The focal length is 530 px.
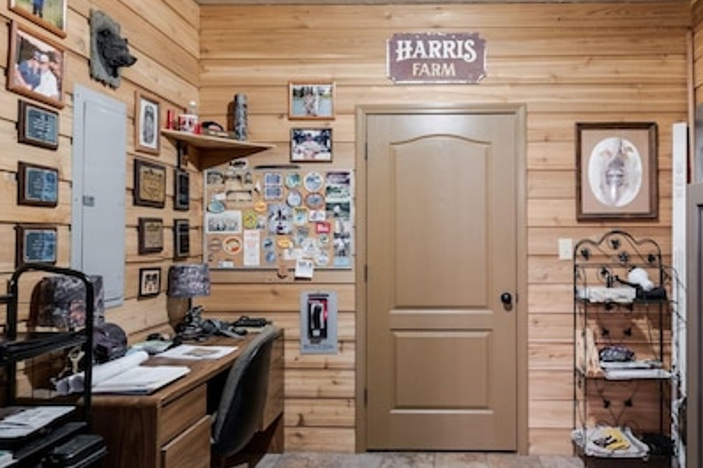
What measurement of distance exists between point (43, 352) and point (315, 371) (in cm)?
180

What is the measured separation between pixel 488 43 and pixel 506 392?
2097 mm

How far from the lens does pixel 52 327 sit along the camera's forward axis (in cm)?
201

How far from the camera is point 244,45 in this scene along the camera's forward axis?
3314 millimetres

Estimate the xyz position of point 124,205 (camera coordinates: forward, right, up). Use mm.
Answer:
(2618, -1031, 134)

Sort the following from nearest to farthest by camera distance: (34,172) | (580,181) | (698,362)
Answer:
(698,362)
(34,172)
(580,181)

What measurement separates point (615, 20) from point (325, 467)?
10.2 feet

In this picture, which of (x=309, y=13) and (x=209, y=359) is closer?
(x=209, y=359)

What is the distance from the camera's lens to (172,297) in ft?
9.76

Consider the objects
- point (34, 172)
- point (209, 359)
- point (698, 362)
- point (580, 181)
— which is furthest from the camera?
point (580, 181)

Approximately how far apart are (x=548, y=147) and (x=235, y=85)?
6.34ft

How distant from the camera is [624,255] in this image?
2940 millimetres

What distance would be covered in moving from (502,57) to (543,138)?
55 centimetres

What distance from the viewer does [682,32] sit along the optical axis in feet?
9.42

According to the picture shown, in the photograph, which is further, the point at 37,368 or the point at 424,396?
the point at 424,396

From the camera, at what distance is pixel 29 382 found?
2074mm

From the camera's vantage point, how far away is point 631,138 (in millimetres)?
2946

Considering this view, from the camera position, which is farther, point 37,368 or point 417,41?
point 417,41

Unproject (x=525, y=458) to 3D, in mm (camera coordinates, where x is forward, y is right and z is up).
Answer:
(3011, 1030, -1316)

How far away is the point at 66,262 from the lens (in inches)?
88.3

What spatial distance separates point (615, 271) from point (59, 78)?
2896 mm

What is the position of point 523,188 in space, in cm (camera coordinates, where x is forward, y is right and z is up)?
(303, 103, 28)

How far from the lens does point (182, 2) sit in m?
3.14
